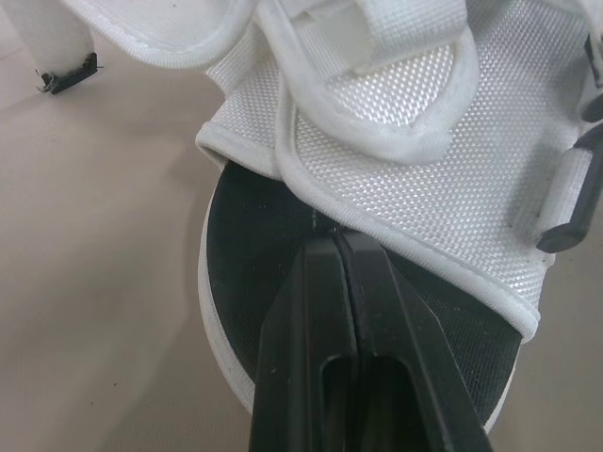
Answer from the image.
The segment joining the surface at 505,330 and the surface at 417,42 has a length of 74 mm.
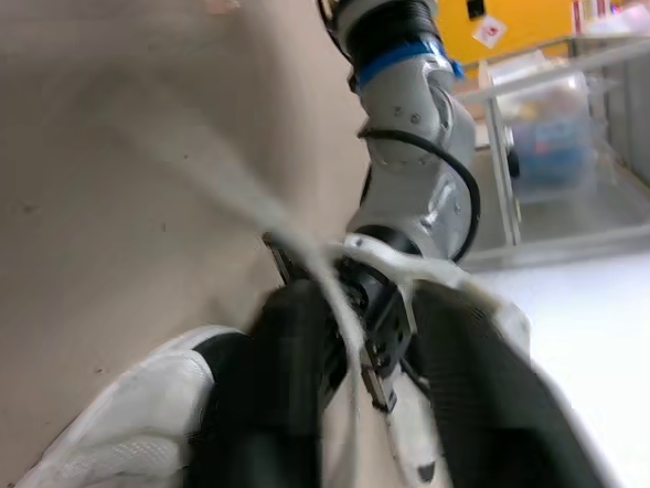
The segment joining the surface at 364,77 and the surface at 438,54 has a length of 44 mm.
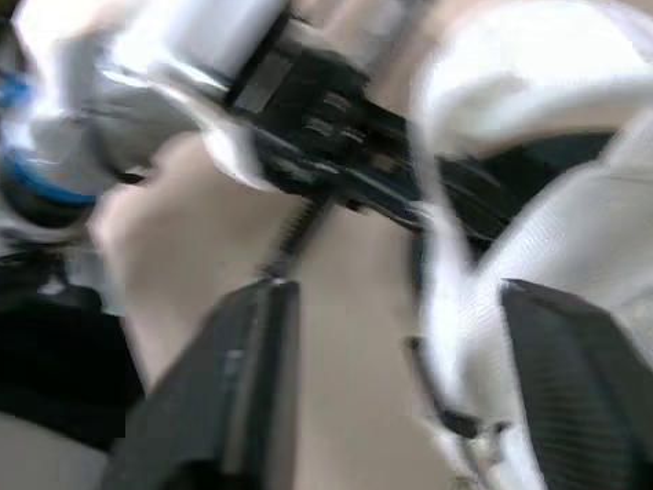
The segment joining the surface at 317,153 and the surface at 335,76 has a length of 26 mm.
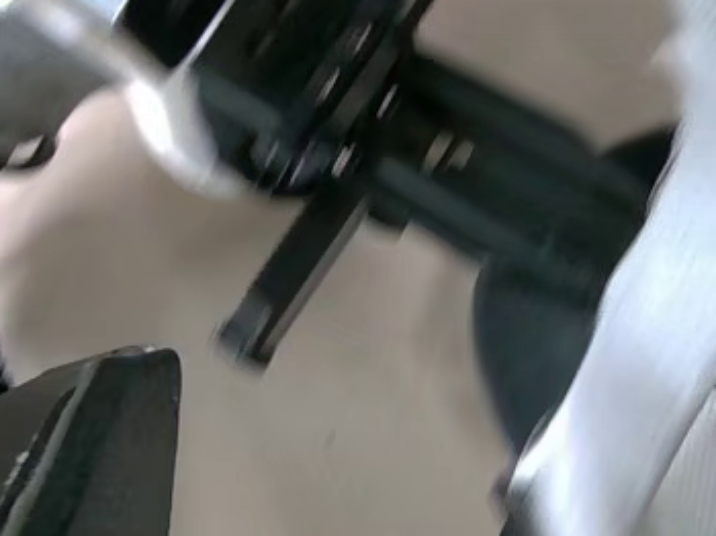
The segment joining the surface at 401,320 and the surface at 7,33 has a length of 121 mm.
